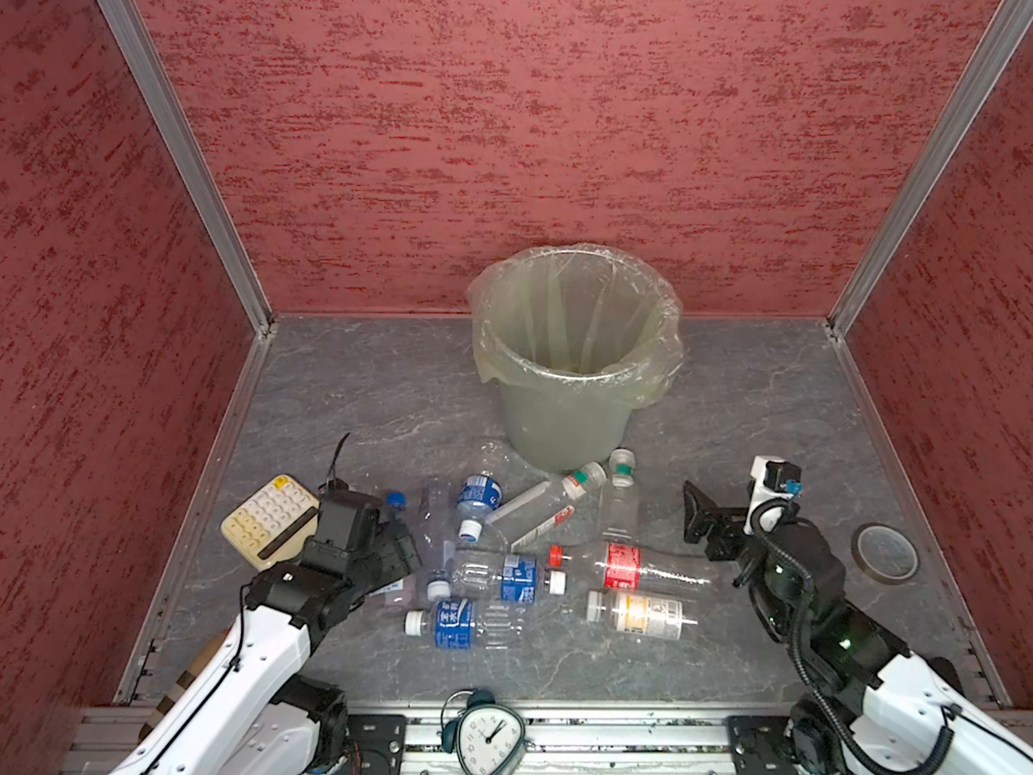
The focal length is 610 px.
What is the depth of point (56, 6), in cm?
72.7
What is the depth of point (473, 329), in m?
0.852
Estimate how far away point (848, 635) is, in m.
0.603
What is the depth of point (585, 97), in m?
0.906
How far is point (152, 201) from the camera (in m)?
0.919
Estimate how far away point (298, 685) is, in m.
0.680
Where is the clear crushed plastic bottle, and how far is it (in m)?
(437, 504), 0.945 m
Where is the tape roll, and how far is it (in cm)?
(883, 548), 93.6 cm
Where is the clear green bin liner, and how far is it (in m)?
(608, 318), 0.973 m
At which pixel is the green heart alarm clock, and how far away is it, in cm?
(487, 736), 73.1 cm
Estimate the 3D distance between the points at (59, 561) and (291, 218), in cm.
64.0
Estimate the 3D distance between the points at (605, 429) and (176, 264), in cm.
74.3
